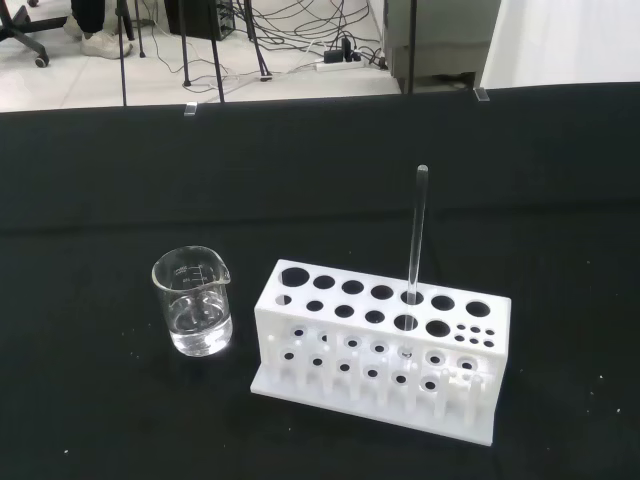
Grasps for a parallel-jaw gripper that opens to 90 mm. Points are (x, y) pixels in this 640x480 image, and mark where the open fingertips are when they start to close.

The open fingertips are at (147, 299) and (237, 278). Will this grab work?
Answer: Yes

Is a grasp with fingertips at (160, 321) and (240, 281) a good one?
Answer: Yes

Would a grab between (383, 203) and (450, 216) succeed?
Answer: Yes

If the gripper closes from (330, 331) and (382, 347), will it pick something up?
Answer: No

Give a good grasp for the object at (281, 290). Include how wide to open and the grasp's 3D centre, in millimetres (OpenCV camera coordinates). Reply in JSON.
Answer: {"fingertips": [[401, 213], [408, 185]], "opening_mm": 37, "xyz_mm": [63, -32, 471]}

